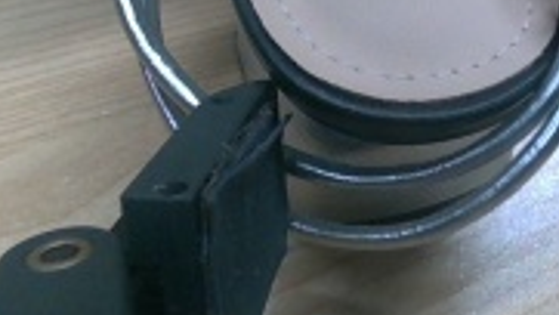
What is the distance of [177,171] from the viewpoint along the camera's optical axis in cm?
8.0

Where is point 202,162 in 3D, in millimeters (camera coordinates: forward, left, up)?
(82, 9, 0)

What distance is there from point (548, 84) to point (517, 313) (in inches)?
2.31

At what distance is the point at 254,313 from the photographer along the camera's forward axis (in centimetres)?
8.9

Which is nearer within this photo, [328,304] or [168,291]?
[168,291]

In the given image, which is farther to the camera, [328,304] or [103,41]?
[103,41]

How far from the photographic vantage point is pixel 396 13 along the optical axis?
111 mm

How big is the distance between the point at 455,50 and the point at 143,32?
4.9 centimetres

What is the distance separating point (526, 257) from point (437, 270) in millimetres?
19

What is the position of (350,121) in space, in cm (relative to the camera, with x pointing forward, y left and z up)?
(9.3, -1.0, 0.5)

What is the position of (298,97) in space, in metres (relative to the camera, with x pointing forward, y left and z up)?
(0.093, -0.003, 0.008)

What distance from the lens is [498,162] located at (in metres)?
0.090

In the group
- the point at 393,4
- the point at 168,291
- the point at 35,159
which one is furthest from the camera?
the point at 35,159

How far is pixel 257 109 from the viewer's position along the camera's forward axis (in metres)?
0.095

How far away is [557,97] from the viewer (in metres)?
0.088

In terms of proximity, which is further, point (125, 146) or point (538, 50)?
point (125, 146)

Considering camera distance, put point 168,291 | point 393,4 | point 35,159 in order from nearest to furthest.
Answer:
point 168,291
point 393,4
point 35,159

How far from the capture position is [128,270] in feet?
0.249

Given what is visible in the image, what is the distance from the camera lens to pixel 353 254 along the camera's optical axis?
0.136 m

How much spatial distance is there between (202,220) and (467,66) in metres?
0.054

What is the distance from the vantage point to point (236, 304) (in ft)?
0.273

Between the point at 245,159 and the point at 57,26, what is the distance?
3.65 inches
